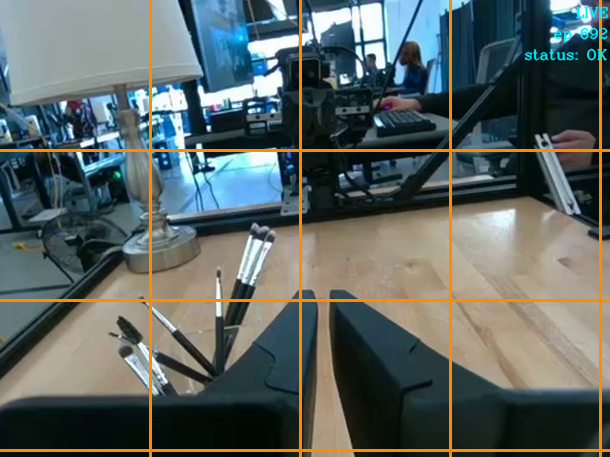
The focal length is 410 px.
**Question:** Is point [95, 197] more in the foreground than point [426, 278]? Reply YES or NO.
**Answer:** NO

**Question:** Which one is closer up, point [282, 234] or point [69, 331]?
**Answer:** point [69, 331]

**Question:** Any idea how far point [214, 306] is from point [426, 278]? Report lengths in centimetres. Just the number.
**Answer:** 27.5

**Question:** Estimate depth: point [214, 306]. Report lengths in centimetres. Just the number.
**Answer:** 53.5

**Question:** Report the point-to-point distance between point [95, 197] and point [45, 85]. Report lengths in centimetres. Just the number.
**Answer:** 335.9

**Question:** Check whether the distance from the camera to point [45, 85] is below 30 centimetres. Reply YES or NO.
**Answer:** NO

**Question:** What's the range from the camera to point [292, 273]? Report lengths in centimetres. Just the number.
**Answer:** 59.6

